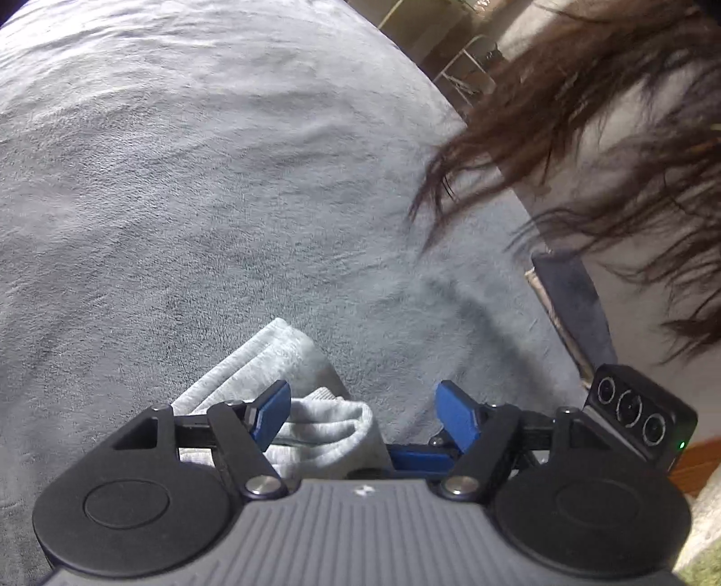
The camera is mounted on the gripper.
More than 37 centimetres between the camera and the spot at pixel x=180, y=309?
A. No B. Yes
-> A
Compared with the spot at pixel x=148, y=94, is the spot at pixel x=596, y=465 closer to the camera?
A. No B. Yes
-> B
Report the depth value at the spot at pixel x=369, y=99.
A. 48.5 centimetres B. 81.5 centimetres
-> A
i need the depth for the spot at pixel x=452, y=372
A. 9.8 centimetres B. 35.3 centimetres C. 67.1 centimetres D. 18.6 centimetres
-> B
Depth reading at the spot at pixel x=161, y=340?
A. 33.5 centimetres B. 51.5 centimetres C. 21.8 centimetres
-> C
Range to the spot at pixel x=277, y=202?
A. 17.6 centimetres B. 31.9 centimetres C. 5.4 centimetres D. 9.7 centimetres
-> B
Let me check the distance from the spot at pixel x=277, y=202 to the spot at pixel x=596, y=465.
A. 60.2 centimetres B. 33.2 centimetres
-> B
